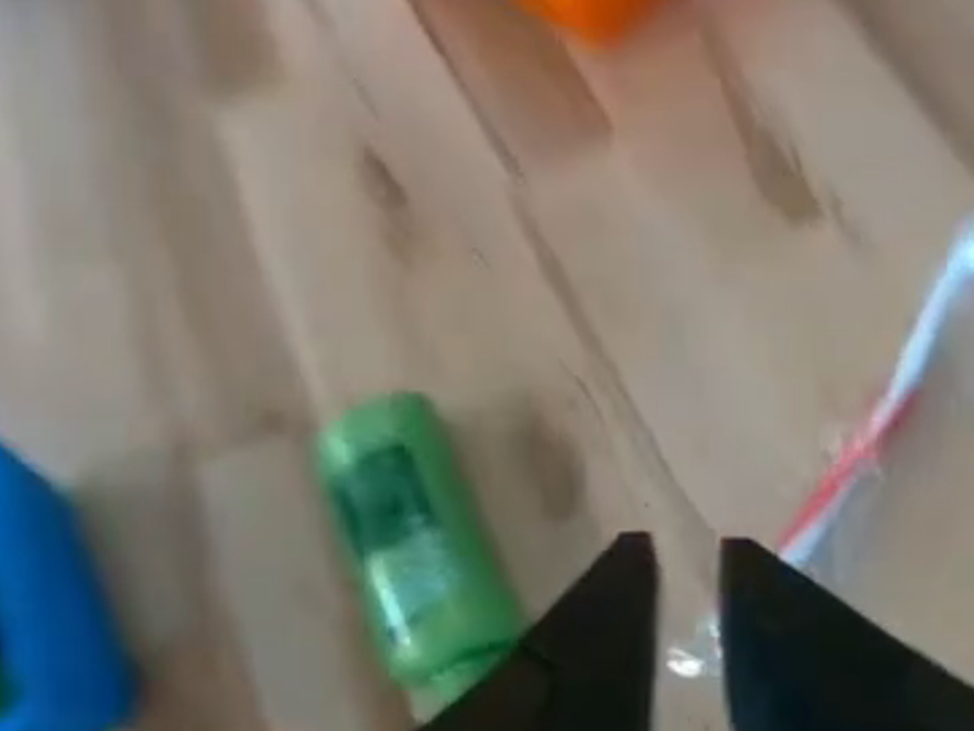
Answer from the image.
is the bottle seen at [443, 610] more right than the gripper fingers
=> Nope.
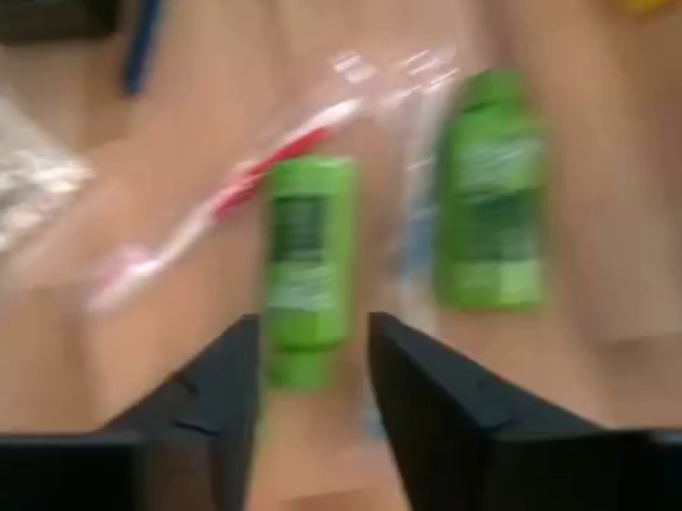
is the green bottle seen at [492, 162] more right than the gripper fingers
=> Yep.
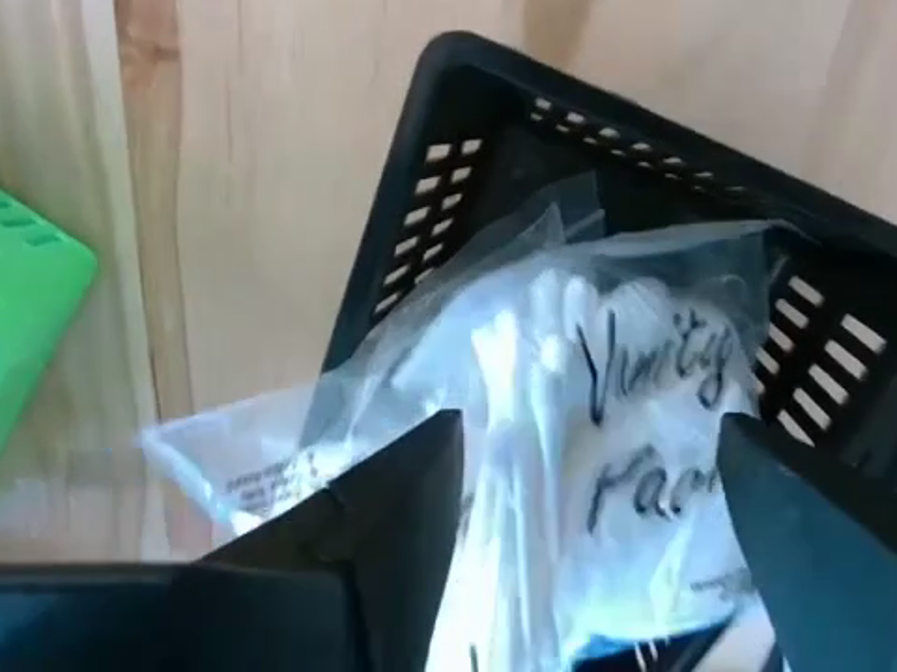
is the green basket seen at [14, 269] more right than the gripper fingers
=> Nope.
